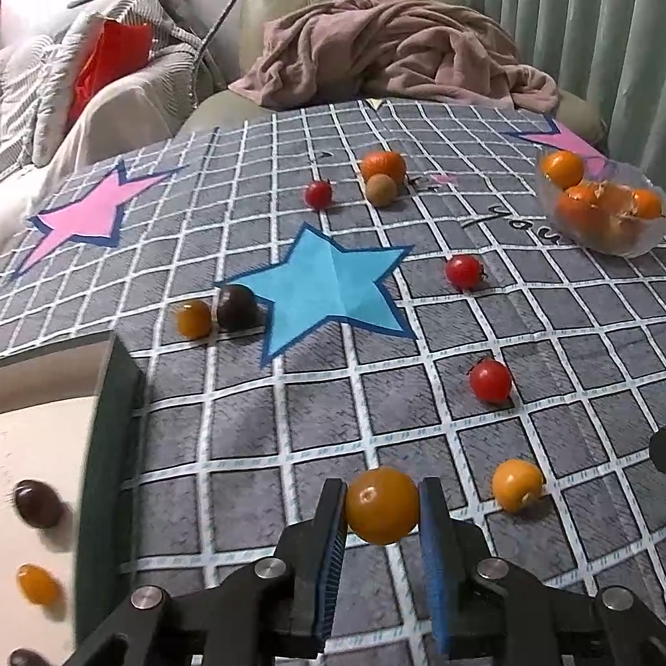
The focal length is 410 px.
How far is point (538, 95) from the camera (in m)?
0.71
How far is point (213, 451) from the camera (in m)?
0.18
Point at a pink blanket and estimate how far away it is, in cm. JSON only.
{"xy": [399, 58], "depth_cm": 68.6}
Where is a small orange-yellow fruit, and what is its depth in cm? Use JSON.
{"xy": [383, 506], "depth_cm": 11.0}
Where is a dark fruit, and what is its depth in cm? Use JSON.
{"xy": [237, 307], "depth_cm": 21.9}
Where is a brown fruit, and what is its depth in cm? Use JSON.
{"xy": [381, 189], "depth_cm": 29.6}
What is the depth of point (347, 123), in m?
0.43
